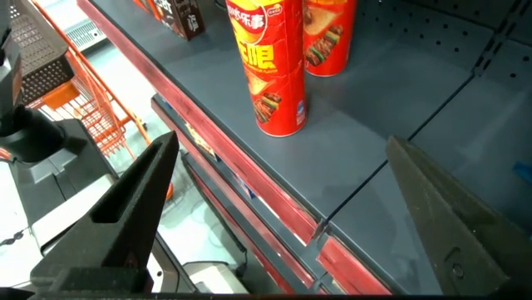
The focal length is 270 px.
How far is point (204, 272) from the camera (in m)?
1.016
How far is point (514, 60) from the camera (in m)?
0.320
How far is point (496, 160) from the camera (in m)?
0.292
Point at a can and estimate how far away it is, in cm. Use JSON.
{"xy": [267, 20], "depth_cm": 21.0}
